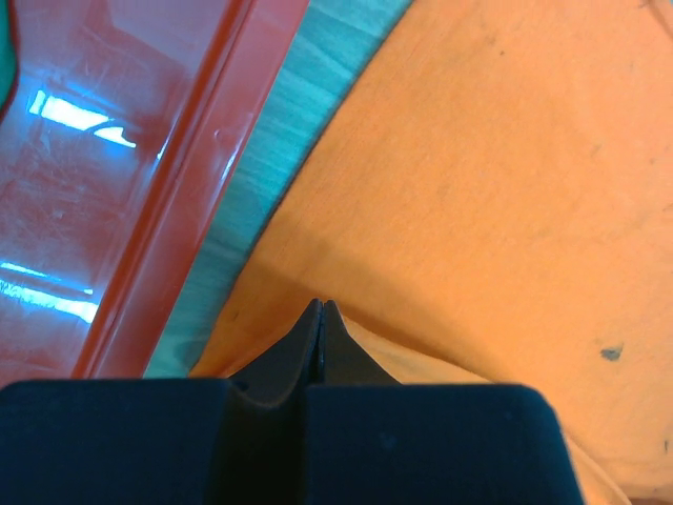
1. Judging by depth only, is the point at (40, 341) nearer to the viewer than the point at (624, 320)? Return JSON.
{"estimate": true}
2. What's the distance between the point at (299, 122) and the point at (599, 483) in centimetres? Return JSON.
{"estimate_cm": 38.7}
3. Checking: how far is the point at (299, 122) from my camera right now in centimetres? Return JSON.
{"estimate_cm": 19.5}
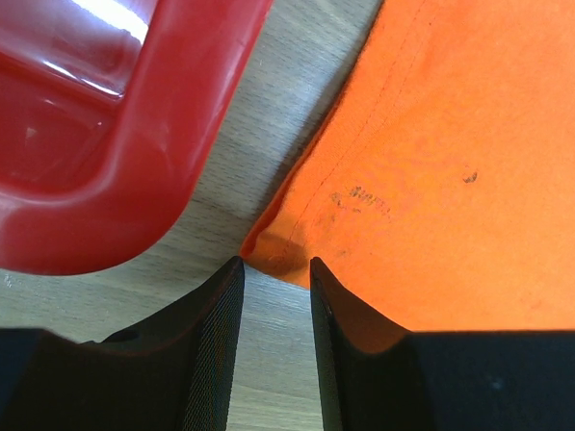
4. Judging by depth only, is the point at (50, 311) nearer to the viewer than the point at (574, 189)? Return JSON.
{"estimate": true}
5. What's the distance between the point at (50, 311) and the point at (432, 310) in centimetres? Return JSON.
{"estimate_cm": 16.8}
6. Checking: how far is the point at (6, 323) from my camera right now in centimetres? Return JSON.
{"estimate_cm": 13.7}
